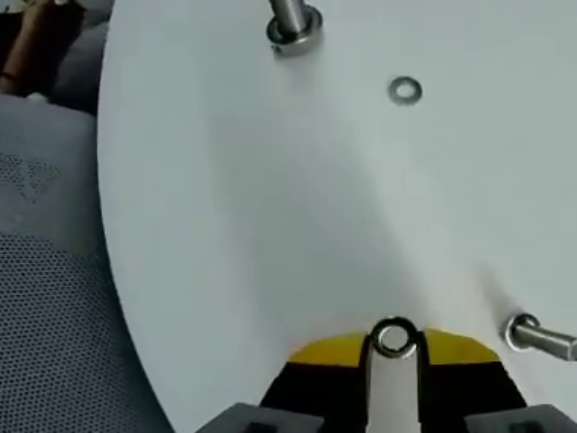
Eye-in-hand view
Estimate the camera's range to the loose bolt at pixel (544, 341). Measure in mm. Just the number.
90

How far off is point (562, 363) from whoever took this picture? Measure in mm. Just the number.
112

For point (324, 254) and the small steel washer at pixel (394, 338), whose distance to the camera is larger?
point (324, 254)

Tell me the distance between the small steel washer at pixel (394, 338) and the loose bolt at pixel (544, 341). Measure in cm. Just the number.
6.3

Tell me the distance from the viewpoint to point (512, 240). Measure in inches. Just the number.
5.3

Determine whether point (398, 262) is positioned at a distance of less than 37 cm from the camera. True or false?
true

